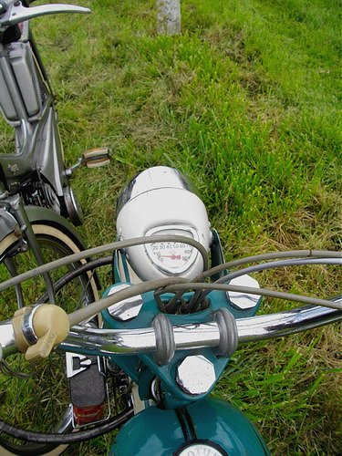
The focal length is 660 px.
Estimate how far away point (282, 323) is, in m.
0.847
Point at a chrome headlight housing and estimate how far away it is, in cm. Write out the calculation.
Location: (160, 217)
Edge pixels: (150, 168), (173, 274)
Size in pixels = √((173 − 150)² + (274 − 168)²) = 108 px
Actual size ≈ 18.2 cm
Depth = focal length × actual size / size in pixels = 660 × 18.2 / 108 = 111.2 cm
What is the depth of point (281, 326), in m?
0.846
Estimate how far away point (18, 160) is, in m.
1.372
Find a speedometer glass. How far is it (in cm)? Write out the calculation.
Location: (172, 250)
Edge pixels: (146, 234), (193, 261)
Size in pixels = √((193 − 146)² + (261 − 234)²) = 54 px
Actual size ≈ 8.6 cm
Depth = focal length × actual size / size in pixels = 660 × 8.6 / 54 = 105.1 cm
